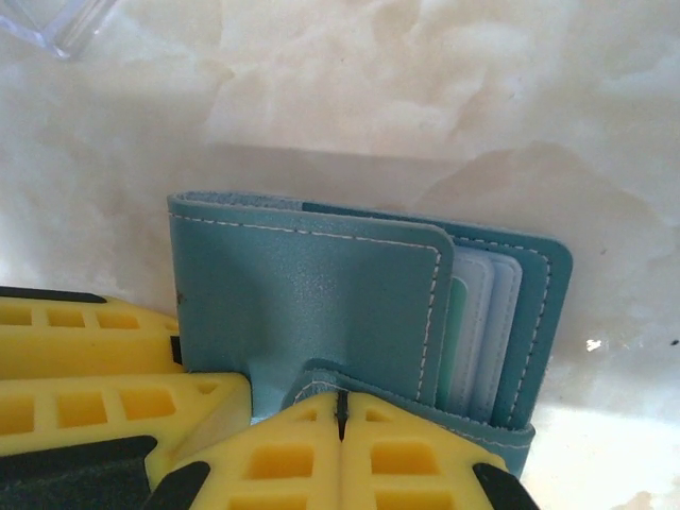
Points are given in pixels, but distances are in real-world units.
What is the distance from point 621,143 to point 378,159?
0.05 metres

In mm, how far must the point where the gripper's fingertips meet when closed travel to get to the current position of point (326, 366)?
12

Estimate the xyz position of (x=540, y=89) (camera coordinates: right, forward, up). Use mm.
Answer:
(37, 77, 32)

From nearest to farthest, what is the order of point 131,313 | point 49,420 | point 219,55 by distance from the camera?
point 49,420 < point 219,55 < point 131,313

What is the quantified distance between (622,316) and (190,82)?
108 millimetres

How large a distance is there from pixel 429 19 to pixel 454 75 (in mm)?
11

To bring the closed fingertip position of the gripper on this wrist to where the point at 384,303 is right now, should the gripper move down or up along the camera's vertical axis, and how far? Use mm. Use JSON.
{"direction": "up", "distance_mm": 26}

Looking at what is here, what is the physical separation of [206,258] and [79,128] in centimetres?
5.6

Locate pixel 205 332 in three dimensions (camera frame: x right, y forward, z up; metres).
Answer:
(-0.033, 0.103, -0.018)

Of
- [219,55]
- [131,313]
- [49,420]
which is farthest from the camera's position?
[131,313]

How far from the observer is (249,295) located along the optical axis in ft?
0.32

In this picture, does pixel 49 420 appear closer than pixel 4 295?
Yes

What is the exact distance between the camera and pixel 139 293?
12.6 cm

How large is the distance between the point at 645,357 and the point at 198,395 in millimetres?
95

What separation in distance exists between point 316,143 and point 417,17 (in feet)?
0.10

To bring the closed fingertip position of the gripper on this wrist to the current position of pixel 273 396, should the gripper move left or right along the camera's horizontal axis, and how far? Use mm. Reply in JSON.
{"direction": "left", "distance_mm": 18}

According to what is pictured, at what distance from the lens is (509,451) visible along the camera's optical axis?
9.1cm

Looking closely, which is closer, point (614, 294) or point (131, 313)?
point (614, 294)

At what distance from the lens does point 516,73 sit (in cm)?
7.7

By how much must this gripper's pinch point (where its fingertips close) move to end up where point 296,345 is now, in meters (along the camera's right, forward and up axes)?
(-0.011, 0.003, 0.015)

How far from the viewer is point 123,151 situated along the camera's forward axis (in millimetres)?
110

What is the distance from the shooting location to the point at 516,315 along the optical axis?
3.32 inches

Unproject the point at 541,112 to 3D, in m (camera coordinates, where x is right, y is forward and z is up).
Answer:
(0.038, 0.078, 0.028)

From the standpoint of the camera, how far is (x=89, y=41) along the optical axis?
10.3cm

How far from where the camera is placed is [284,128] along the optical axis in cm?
9.5

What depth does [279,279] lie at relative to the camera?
3.61 inches
